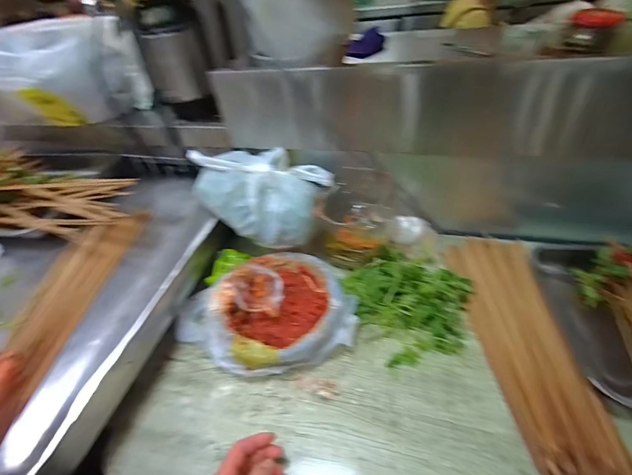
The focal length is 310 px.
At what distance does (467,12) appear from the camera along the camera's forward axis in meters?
1.31

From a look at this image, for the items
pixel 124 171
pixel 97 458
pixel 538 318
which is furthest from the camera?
pixel 124 171

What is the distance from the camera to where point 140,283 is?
57.0 centimetres

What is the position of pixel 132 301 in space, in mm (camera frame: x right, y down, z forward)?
(-326, 114, 547)

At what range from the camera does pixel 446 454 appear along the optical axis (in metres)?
0.40

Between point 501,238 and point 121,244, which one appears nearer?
point 121,244

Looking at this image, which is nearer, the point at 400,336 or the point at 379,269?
the point at 400,336

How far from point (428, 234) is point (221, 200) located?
42.2 cm

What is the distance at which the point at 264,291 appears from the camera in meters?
0.58

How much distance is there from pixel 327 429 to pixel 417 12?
2.10 m

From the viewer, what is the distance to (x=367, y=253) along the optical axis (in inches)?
23.77

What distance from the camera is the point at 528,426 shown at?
0.41 m

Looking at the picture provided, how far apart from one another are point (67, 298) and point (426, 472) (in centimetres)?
57.1

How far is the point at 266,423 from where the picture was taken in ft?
1.47

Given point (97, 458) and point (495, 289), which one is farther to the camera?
point (495, 289)

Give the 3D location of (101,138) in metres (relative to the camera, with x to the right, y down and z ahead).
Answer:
(-0.499, -0.231, 0.715)

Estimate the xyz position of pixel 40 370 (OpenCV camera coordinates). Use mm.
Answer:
(-358, 172, 398)

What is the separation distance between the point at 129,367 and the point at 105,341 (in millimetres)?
83

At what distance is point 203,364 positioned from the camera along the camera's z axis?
516 millimetres

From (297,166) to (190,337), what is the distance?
1.225 feet

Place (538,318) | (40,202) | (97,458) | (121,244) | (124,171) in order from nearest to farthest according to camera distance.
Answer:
1. (97,458)
2. (538,318)
3. (121,244)
4. (40,202)
5. (124,171)

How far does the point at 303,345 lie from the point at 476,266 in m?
0.39

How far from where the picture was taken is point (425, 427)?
0.42 metres
